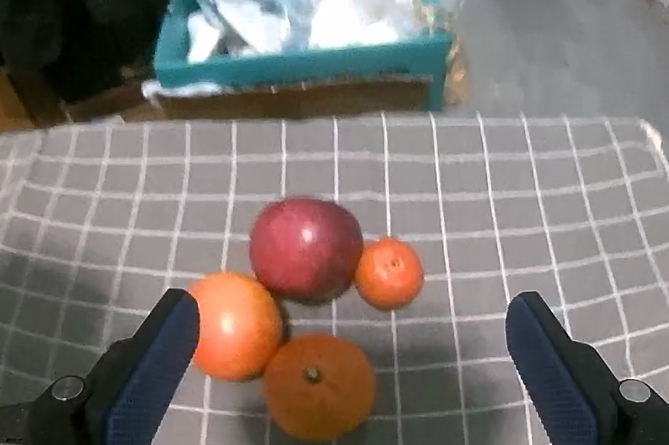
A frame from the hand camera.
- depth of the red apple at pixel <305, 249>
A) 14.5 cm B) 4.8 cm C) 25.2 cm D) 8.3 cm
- C)
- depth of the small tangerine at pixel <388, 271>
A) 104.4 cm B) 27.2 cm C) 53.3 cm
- B)
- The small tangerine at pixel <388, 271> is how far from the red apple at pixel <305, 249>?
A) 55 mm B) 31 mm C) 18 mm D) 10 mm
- A)
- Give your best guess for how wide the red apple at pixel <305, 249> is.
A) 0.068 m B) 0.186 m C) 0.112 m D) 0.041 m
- A)
